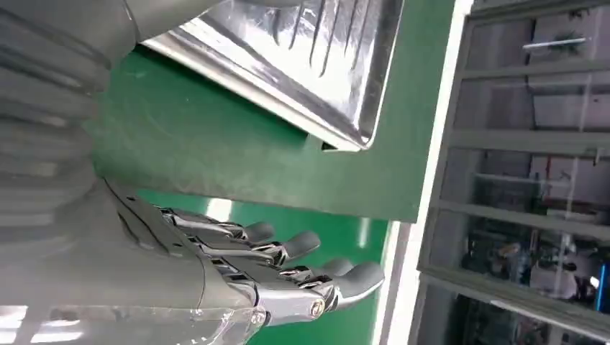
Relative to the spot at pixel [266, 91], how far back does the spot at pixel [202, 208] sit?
7.8 cm

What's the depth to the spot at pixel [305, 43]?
25.0 cm

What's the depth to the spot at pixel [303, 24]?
24.6 cm

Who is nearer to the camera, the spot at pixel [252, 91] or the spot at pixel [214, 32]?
the spot at pixel [214, 32]

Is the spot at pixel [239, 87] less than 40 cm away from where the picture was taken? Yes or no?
yes

